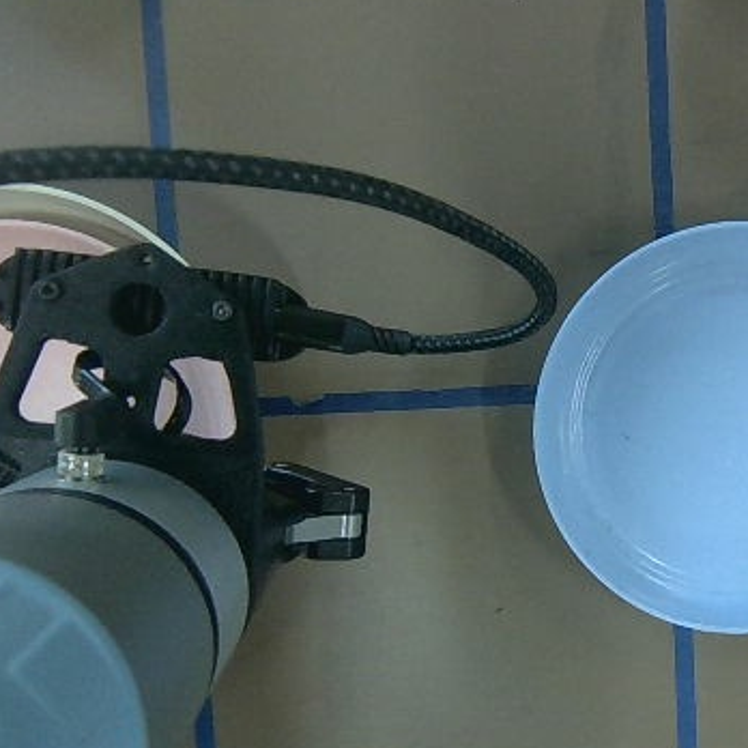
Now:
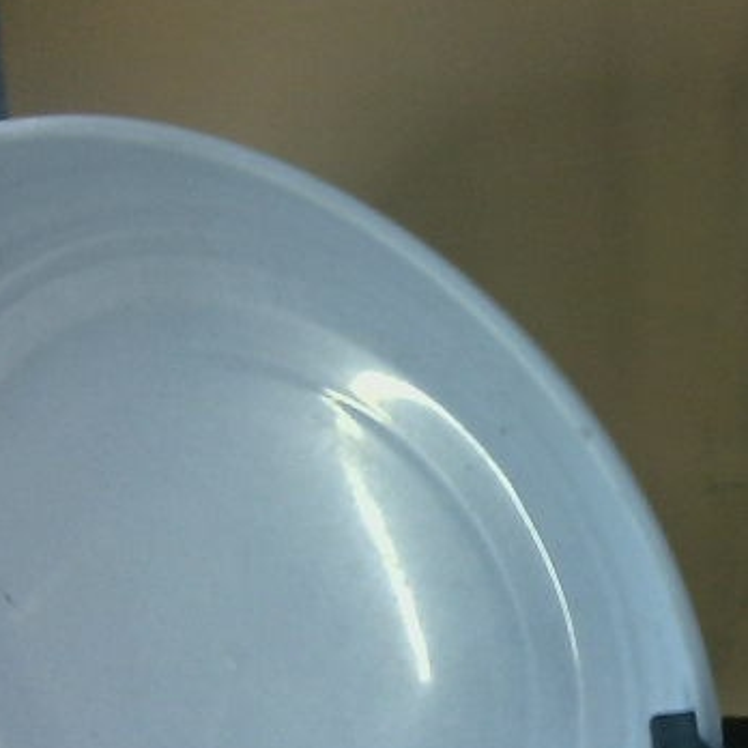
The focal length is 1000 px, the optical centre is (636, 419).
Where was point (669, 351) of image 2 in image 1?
[571, 180]
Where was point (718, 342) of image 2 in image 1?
[596, 175]
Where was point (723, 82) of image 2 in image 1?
[594, 49]
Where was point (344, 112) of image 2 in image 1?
[390, 56]
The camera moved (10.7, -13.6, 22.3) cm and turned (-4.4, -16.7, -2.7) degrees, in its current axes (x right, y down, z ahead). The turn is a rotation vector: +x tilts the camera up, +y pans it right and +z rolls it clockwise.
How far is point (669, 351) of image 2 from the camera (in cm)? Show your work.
In image 1: (571, 180)
Lens distortion: small
Corrected for the turn = (571, 180) rotated by (4.4, 16.7, 2.7) degrees = (882, 93)
Shift in y = 93 - 351 = -258 px
Pixels from centre = 93 - 419 = -326 px
Depth = (focal length × move down - pixels from centre × move ahead) / shift = (1000 × (-13.6) - (-326) × 22.3) / (-258) = (-13600 - (-7269.8)) / (-258) = -6330.2 / (-258) = 24.5 cm
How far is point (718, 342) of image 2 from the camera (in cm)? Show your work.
In image 1: (596, 175)
Lens distortion: small
Corrected for the turn = (596, 175) rotated by (4.4, 16.7, 2.7) degrees = (910, 87)
Shift in y = 87 - 342 = -255 px
Pixels from centre = 87 - 419 = -332 px
Depth = (focal length × move down - pixels from centre × move ahead) / shift = (1000 × (-13.6) - (-332) × 22.3) / (-255) = (-13600 - (-7403.6)) / (-255) = -6196.4 / (-255) = 24.3 cm
